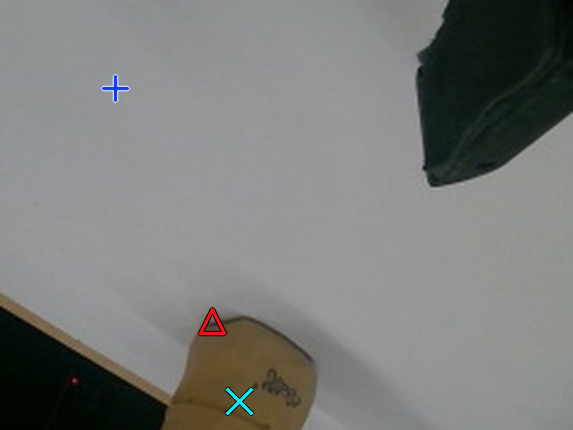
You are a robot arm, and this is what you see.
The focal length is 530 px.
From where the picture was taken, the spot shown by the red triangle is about 0.35 m away.
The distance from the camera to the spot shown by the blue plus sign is 0.20 m.
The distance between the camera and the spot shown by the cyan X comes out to 0.30 m.
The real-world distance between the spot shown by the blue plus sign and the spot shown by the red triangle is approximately 0.19 m.
